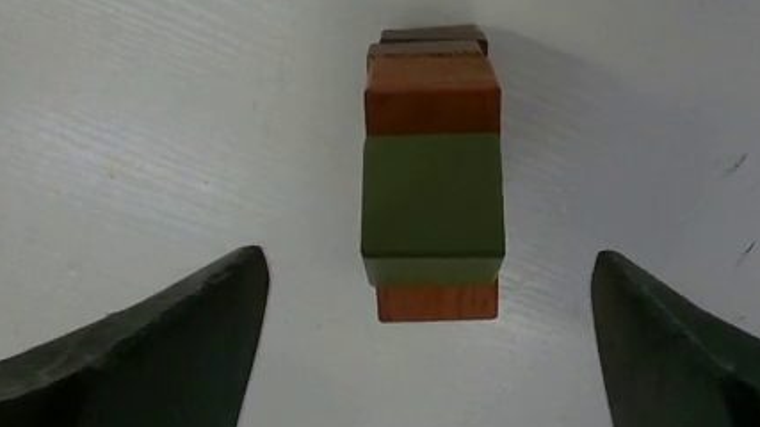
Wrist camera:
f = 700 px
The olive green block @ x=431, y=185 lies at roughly 15.2 cm from the camera.
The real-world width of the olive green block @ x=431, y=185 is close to 3.0 cm.
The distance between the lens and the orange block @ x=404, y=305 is 16.8 cm.
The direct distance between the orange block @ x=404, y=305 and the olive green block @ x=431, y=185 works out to 3.4 cm.
